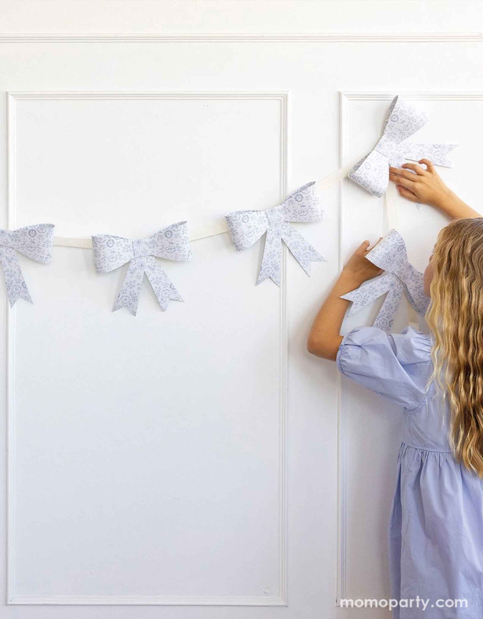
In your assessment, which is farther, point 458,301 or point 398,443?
point 398,443

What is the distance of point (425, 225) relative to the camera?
1.25m

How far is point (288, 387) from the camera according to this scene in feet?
4.11

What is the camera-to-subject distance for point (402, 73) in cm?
122

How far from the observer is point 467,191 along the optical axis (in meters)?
1.24

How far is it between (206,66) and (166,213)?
0.38m

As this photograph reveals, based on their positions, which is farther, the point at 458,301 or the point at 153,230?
the point at 153,230

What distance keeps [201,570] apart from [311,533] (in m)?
0.30

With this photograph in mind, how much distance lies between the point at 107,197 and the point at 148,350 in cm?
40

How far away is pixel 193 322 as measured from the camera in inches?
49.3

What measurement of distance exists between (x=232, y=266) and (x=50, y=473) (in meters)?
0.71

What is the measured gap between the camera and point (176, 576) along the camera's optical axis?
1259 millimetres

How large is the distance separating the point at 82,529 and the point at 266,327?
70cm

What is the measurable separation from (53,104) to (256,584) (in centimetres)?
132

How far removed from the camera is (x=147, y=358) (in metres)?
1.25

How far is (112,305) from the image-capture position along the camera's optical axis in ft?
4.11

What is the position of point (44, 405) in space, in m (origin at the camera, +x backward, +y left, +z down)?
(-1.26, 0.51, 0.25)

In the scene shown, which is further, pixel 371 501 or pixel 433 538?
pixel 371 501

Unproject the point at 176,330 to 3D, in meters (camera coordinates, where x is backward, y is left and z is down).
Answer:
(-1.25, 0.17, 0.05)

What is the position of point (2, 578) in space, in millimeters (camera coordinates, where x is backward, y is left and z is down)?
(-1267, 616, 695)

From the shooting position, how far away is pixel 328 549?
4.12ft
